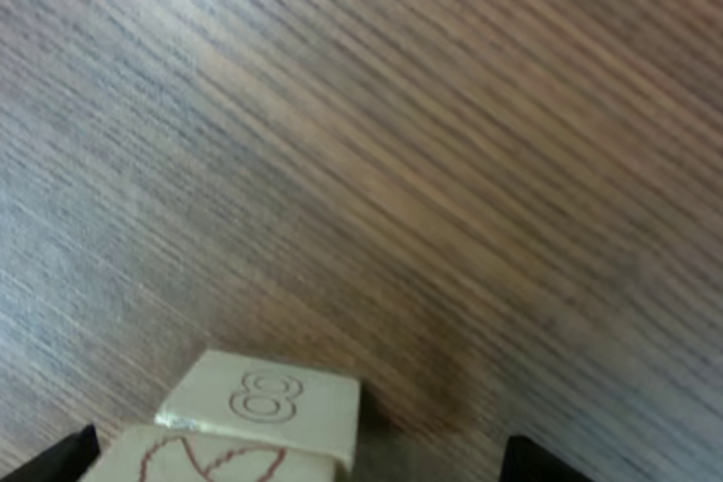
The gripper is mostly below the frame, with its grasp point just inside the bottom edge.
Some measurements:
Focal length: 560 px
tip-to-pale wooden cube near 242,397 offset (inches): 0.4 left; 0.4 up; 0.2 forward
